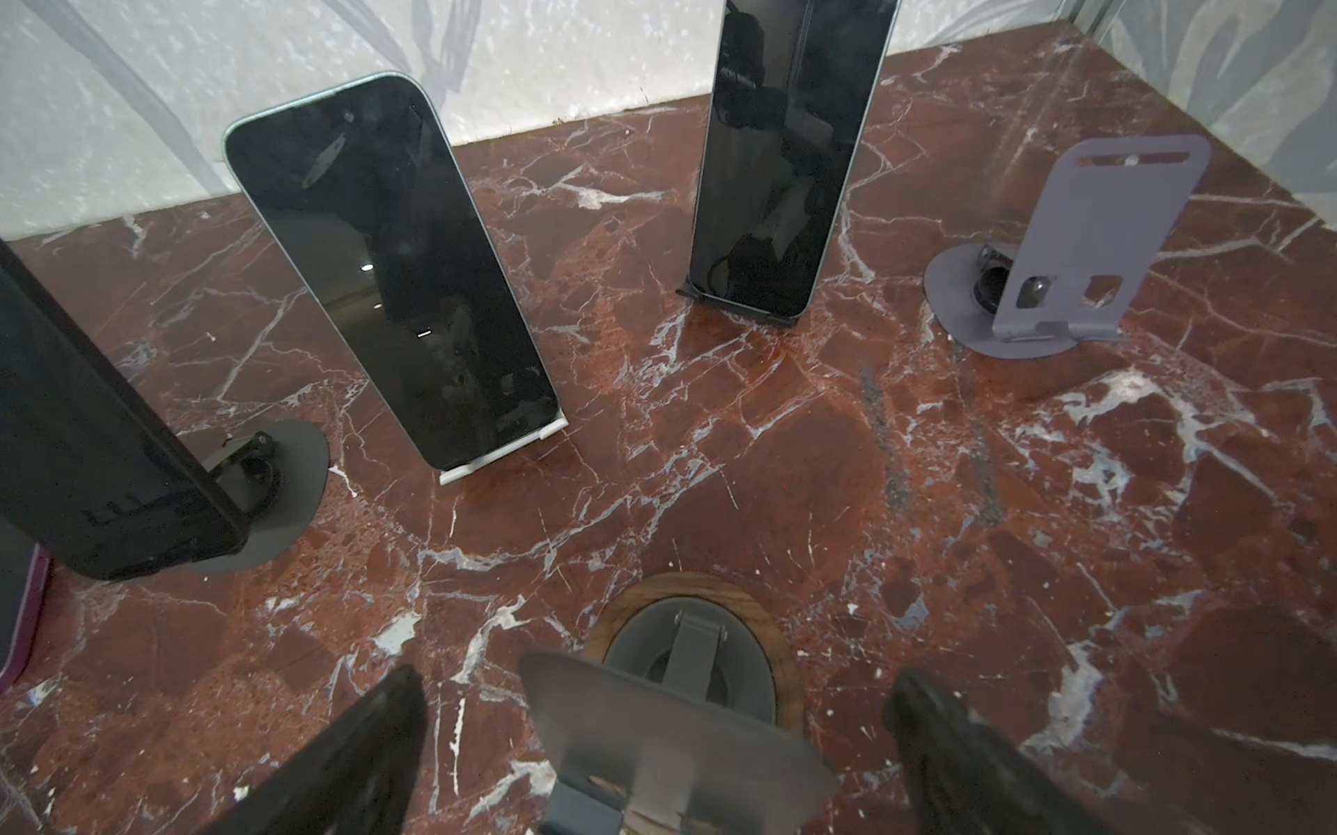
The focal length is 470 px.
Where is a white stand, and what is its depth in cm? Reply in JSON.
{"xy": [498, 451], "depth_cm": 24.2}
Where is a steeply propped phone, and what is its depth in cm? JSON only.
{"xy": [782, 158], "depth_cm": 22.5}
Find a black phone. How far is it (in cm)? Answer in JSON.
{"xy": [95, 447], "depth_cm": 17.8}
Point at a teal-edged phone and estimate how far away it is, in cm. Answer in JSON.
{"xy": [391, 266], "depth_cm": 18.9}
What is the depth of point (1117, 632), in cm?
19.5
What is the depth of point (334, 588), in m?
0.23
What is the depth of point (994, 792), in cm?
6.6
